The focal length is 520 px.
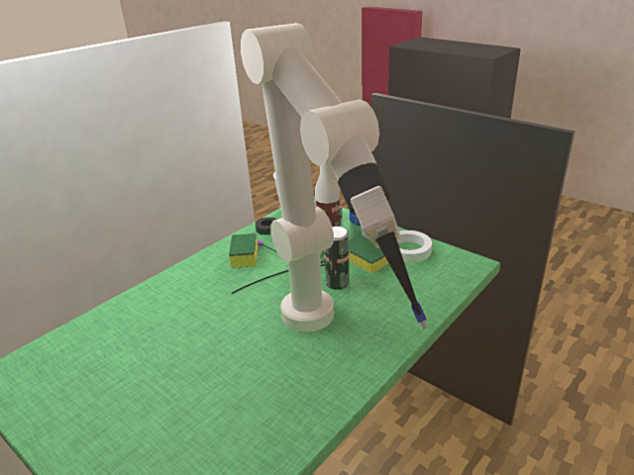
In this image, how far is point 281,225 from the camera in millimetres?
925

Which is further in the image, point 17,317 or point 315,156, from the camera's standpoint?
point 17,317

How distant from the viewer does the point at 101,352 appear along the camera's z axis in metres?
1.01

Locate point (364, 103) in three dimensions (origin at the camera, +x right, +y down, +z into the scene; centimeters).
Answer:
(6.9, -19.8, 76.6)

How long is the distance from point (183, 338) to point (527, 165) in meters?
1.01

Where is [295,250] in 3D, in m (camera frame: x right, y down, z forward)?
(-0.037, 0.024, 0.926)

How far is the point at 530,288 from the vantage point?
1.57 metres

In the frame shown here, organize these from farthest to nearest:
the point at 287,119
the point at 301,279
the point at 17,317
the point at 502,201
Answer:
the point at 502,201
the point at 17,317
the point at 301,279
the point at 287,119

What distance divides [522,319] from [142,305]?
115.5 centimetres

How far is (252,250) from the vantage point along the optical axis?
4.009 ft

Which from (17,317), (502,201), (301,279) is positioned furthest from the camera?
(502,201)

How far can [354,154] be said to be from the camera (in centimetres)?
73.6

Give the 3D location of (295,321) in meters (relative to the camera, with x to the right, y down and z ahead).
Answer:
(-0.041, 0.162, 1.014)

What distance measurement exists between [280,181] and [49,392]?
54.4 centimetres

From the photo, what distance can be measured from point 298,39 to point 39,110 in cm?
68.7

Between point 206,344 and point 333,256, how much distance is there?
1.005 feet

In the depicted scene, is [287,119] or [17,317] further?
[17,317]

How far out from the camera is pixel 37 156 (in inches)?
47.47

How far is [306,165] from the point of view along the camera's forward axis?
0.90 m

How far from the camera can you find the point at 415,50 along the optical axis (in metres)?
2.32

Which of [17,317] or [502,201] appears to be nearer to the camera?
[17,317]

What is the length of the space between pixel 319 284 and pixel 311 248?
9.7 cm

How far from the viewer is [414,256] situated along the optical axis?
120.9cm
